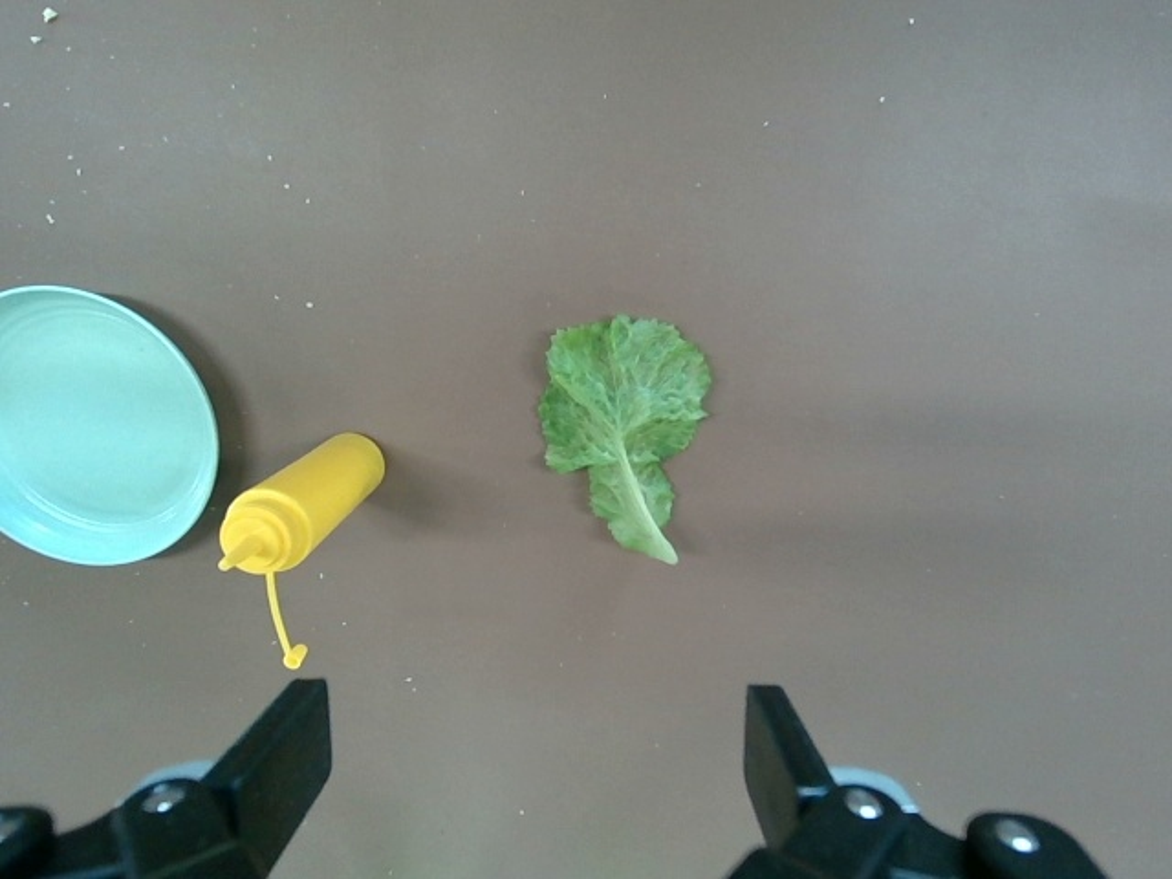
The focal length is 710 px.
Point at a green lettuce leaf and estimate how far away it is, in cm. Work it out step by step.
Position in the image: (619, 411)
Edge pixels: (600, 515), (640, 319)
Apparent span = sqrt((640 - 600)^2 + (515 - 319)^2) = 200 px
Actual span: about 13.7 cm
Distance from the camera = focal length * actual span / apparent span = 710 * 13.7 / 200 = 48.6 cm
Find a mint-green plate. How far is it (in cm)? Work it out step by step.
Position in the image: (107, 420)
Edge pixels: (108, 299), (108, 564)
Apparent span = 564 - 299 = 265 px
Actual span: about 19.4 cm
Distance from the camera = focal length * actual span / apparent span = 710 * 19.4 / 265 = 52.0 cm
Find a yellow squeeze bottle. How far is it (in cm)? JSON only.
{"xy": [286, 513], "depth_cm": 37.0}
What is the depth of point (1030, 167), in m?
0.449
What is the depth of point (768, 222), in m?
0.462
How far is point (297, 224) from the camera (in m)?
0.470
